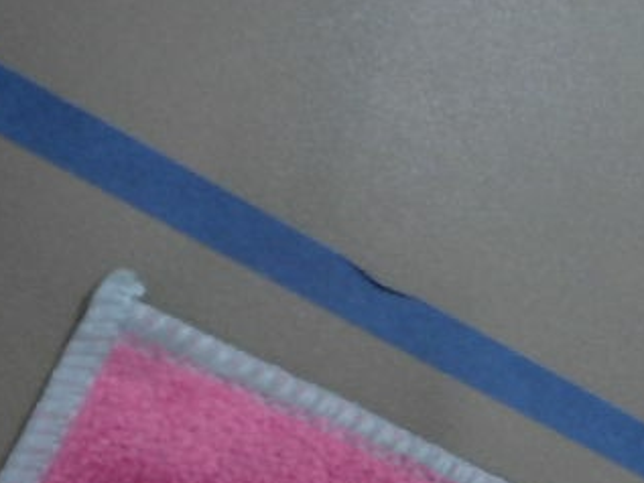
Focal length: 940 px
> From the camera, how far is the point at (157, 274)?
About 0.158 metres.
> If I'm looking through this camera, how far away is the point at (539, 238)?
About 0.188 metres.
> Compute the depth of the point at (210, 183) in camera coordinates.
About 0.163 metres.
